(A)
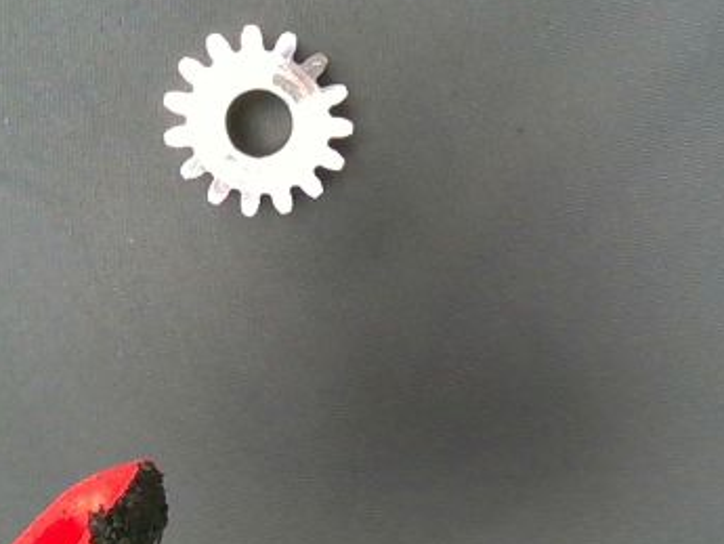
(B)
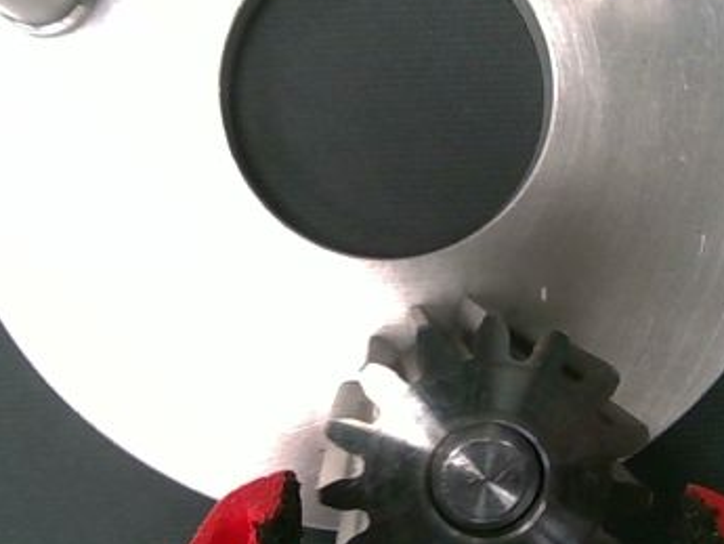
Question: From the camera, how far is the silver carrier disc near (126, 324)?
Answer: 0.124 m

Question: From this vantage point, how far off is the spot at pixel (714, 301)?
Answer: 0.119 m

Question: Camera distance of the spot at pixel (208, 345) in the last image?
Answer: 0.124 m

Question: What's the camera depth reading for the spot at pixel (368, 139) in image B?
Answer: 0.126 m

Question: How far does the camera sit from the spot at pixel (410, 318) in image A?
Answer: 0.220 m

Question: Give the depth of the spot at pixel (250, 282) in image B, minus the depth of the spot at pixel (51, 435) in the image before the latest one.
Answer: -0.096 m

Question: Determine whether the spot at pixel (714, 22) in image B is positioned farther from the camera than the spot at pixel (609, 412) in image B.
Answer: yes

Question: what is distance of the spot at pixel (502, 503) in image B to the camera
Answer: 0.090 m

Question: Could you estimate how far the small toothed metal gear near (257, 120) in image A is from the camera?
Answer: 0.194 m

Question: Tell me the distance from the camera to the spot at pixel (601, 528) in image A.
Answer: 0.238 m

